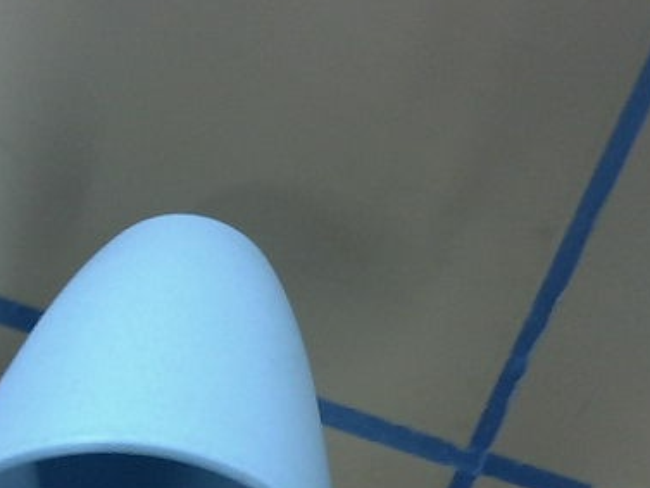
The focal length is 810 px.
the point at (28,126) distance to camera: 27.3 cm
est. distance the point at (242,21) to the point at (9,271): 12.0 cm
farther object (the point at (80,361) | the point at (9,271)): The point at (9,271)
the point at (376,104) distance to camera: 29.2 cm
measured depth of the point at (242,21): 27.8 cm
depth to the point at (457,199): 30.5 cm
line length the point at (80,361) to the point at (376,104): 17.0 cm
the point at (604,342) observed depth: 32.8 cm
